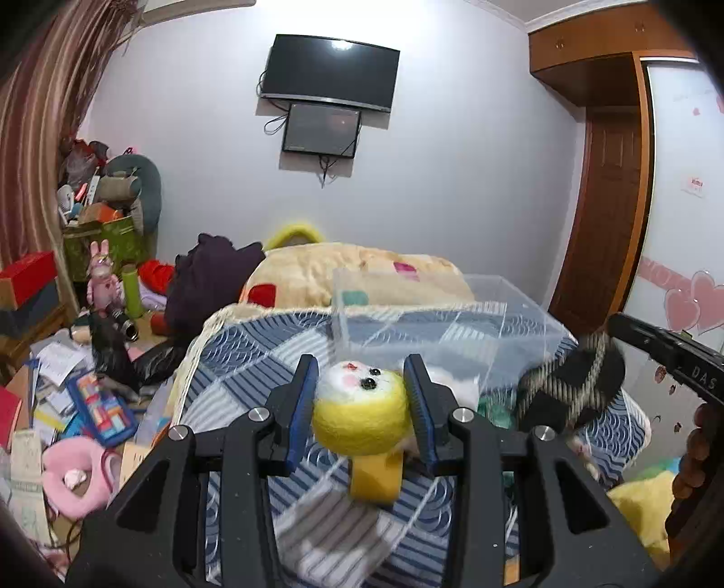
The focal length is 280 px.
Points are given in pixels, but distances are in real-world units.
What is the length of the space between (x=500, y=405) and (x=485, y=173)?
1791 millimetres

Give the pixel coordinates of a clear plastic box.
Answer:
(453, 312)

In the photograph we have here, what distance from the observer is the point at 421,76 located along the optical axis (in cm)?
129.3

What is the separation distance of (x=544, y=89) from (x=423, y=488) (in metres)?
2.561

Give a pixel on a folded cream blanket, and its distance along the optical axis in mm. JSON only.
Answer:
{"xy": [344, 272], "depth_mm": 346}

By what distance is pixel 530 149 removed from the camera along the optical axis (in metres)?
1.594

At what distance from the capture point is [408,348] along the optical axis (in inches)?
8.56

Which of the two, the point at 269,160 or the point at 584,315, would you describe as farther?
the point at 584,315

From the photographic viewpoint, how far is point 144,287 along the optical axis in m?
0.813

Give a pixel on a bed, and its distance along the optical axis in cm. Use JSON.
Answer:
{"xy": [254, 358], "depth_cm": 29.1}

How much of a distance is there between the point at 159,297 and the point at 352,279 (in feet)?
2.723

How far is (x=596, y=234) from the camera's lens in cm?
158.0

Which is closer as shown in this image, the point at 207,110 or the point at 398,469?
the point at 398,469

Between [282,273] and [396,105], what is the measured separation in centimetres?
128.9

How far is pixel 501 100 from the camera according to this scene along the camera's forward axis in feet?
4.632

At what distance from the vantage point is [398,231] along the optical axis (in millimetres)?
1685

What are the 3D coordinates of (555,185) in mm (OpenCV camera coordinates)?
(1573, -875, 1745)

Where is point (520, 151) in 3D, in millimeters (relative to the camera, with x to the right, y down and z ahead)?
(1144, -1022, 1588)

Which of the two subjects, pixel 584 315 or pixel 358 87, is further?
pixel 584 315

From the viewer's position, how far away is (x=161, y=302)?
0.775m
